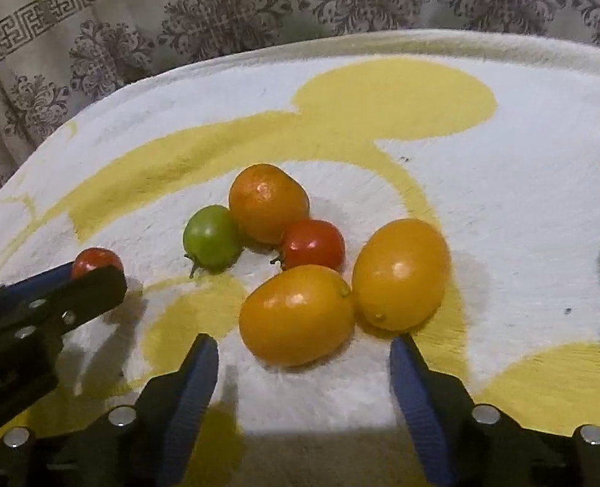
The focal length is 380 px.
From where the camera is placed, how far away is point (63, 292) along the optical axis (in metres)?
0.123

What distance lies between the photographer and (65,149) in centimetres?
33.4

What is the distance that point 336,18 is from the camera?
37.0 cm

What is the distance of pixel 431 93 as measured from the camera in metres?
0.247

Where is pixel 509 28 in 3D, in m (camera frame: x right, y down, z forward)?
(0.226, -0.234, 0.317)

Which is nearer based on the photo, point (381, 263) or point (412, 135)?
point (381, 263)

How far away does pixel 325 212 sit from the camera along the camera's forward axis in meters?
0.188

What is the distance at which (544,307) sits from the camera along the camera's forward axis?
12.6 cm

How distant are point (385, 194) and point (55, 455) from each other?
173mm

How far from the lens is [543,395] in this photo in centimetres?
10.5

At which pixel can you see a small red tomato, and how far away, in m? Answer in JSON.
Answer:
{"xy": [313, 244], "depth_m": 0.153}

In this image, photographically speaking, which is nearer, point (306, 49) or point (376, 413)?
point (376, 413)

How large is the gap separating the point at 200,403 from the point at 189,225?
0.097 m

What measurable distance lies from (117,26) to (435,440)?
1.798ft

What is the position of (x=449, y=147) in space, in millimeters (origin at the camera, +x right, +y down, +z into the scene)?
(84, -54, 199)

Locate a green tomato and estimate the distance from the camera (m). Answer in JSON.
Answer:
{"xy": [213, 237], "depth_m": 0.172}

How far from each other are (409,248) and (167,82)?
0.338 metres

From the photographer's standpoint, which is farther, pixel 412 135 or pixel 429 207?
pixel 412 135

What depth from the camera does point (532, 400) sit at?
10.5 cm
